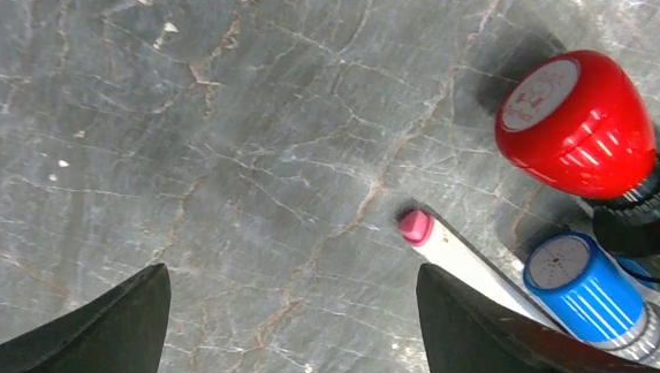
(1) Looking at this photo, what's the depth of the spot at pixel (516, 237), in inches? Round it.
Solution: 7 in.
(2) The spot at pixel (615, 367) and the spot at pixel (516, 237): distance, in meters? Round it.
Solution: 0.11 m.
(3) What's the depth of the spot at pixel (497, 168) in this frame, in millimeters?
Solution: 171 mm.
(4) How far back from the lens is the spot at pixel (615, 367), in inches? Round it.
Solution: 3 in.
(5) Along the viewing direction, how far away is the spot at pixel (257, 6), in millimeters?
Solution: 141 mm.
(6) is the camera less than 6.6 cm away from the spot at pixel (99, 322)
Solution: Nope.
